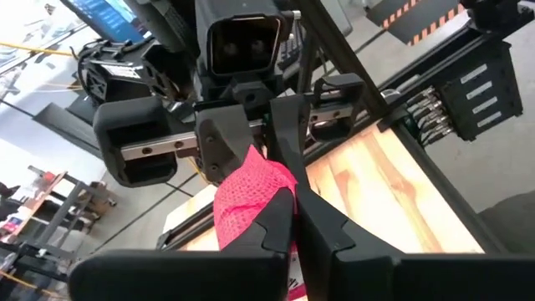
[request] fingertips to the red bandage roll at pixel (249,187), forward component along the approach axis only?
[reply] Roughly 0.013 m.
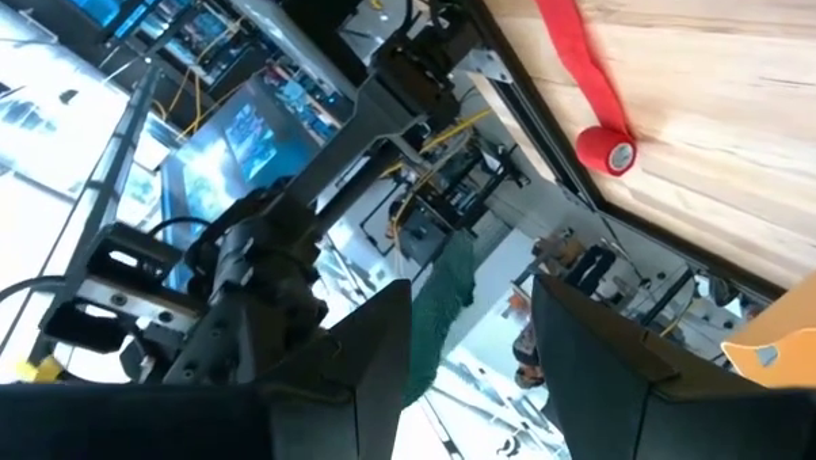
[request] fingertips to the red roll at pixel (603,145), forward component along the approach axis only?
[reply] Roughly 0.379 m.
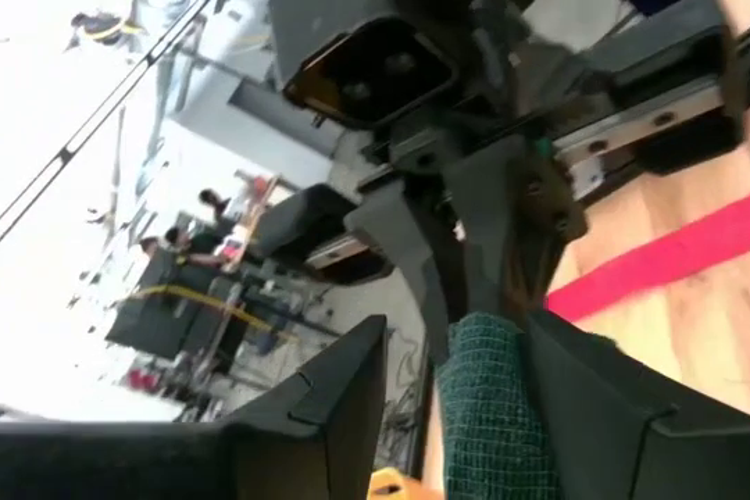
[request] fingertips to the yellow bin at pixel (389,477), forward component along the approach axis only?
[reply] Roughly 0.241 m.
